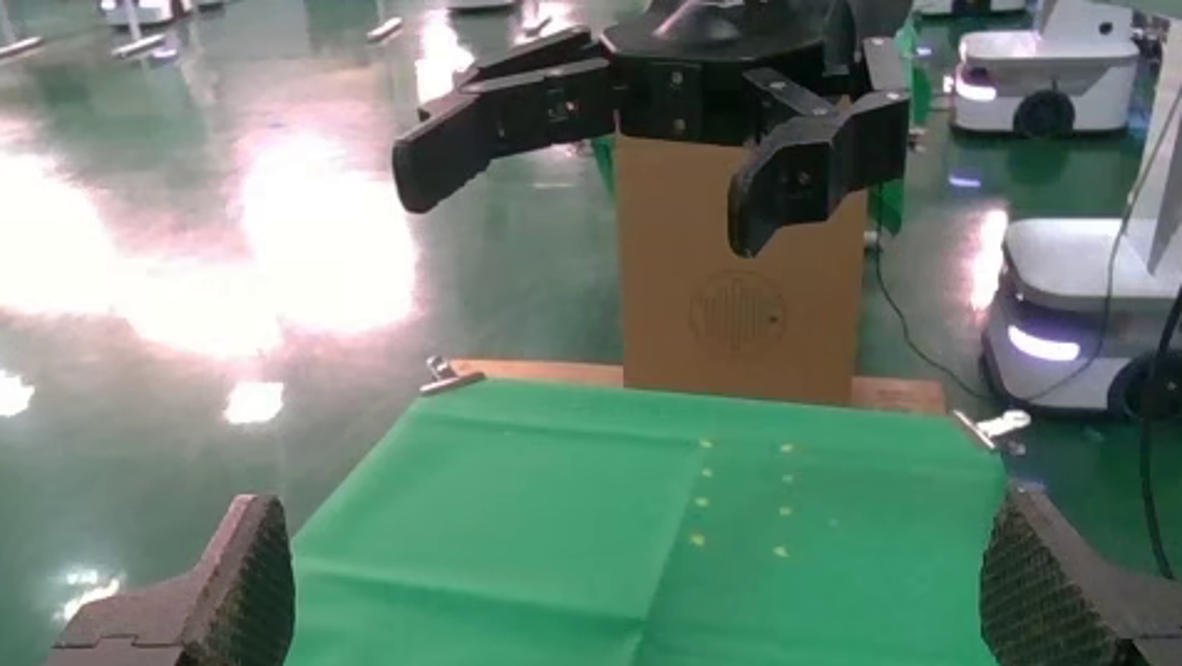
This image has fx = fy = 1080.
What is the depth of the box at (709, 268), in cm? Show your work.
True size ≈ 45.3 cm
Opposite edges: (619, 260), (861, 282)
Apparent size = sqrt((861 - 619)^2 + (282 - 260)^2) = 243 px
Depth = focal length * true size / apparent size = 1080 * 45.3 / 243 = 201.3 cm
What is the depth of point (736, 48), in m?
0.34
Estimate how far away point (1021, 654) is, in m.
0.15
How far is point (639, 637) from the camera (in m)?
0.86
